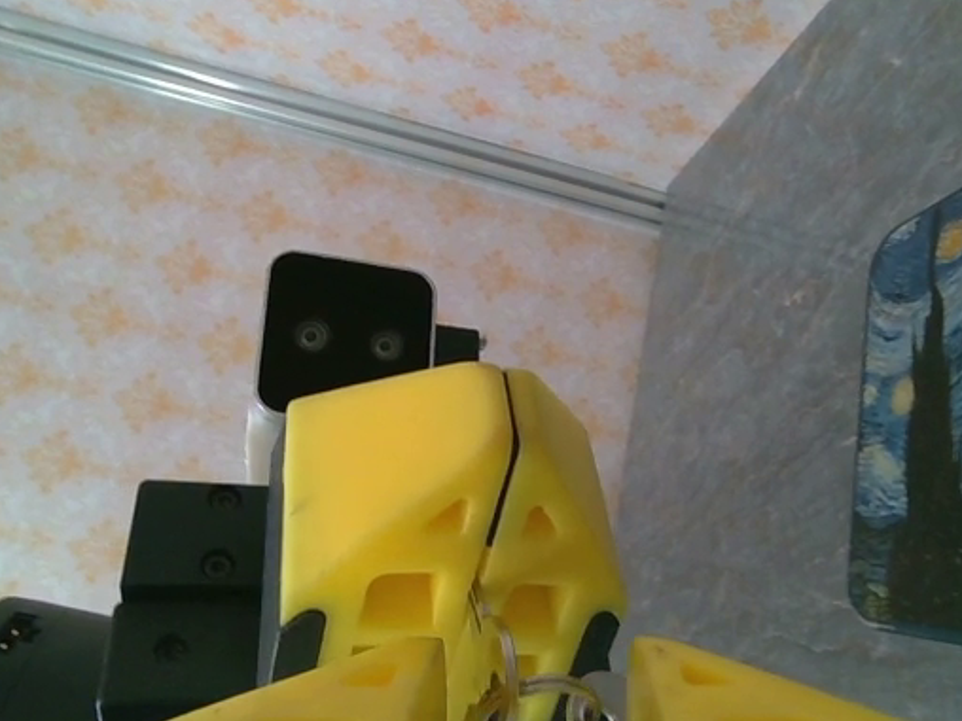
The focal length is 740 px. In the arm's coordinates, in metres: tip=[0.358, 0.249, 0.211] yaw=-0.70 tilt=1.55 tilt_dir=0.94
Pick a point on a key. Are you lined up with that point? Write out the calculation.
Key: pixel (514, 689)
Going straight down, the gripper lands at: (539, 671)
Error right in the picture: about -0.016 m
Error up in the picture: about 0.009 m (measured parallel to the ground, though from here the point appears below the landing spot)
Picture right, in the arm's axes = (cos(yaw), sin(yaw)) = (cos(-0.70), sin(-0.70)) = (0.765, -0.644)
Picture up, in the arm's axes = (-sin(yaw), cos(yaw)) = (0.644, 0.765)
Move = error right * picture right + error up * picture up = -0.016 * (0.765, -0.644) + 0.009 * (0.644, 0.765) = (-0.006, 0.017) m
New position = tip + move = (0.358, 0.249) + (-0.006, 0.017) = (0.352, 0.266) m
Length of the move = sqrt((-0.006)^2 + 0.017^2) = 0.018 m
Lined up (within 0.02 m)? 0.018 < 0.02, so yes
